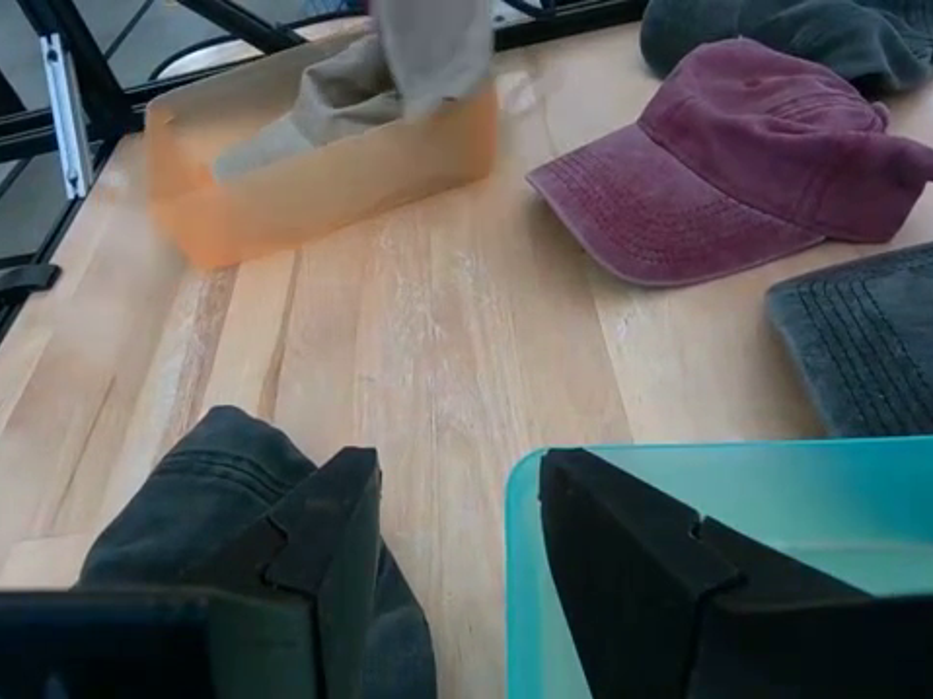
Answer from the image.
- Need to align with the stitched brim near (661,226): what's my horizontal and vertical correction?
1) left 13.2 cm, up 0.1 cm 2) right 13.2 cm, up 0.1 cm
- 2) right 13.2 cm, up 0.1 cm
- Gripper-to-teal tray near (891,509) alignment offset, please.
1) left 16.7 cm, down 7.6 cm 2) right 16.7 cm, up 7.6 cm 3) right 16.7 cm, down 7.6 cm 4) left 16.7 cm, up 7.6 cm
- 3) right 16.7 cm, down 7.6 cm
- Tell me whether the jaws would still fall short of the orange bin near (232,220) once pushed 20 cm along their axis.
1) Yes 2) No
- 1) Yes
- What's the straight-line gap from fingertip to the dark hat near (895,322)?
1) 25.2 cm 2) 49.0 cm
- 1) 25.2 cm
- left/right distance from the fingertips to the orange bin
1) right 12.6 cm 2) left 12.6 cm
- 2) left 12.6 cm
